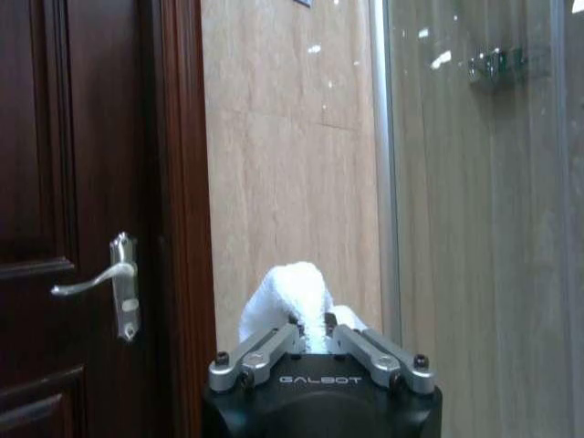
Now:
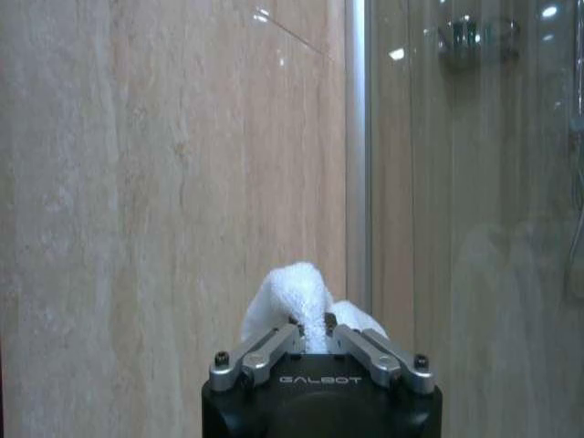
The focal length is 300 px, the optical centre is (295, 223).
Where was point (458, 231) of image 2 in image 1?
[458, 246]
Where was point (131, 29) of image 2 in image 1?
[249, 160]
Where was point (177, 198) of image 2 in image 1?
[273, 242]
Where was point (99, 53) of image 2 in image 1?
[237, 177]
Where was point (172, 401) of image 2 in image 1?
hidden
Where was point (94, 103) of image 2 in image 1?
[236, 202]
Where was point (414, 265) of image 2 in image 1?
[430, 271]
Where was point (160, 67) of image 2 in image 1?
[262, 175]
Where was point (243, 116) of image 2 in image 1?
[306, 188]
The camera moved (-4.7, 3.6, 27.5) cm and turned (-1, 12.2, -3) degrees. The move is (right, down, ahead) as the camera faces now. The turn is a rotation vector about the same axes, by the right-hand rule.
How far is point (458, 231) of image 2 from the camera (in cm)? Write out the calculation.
Same point in image 1: (458, 246)
Lens distortion: small
Without the rotation = (458, 246) rotated by (1, -12.2, 3) degrees = (382, 245)
Disparity in x = 382 - 458 = -76 px
Pixels from centre = 382 - 295 = 87 px
Depth = (focal length × move right - pixels from centre × move ahead) / disparity = (300 × (-4.7) - 87 × 27.5) / (-76) = (-1410 - 2392.5) / (-76) = -3802.5 / (-76) = 50.0 cm
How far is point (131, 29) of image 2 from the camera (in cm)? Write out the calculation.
Same point in image 1: (249, 160)
Lens distortion: small, but non-square pixels can throw off triangulation
Depth ≈ 30.8 cm
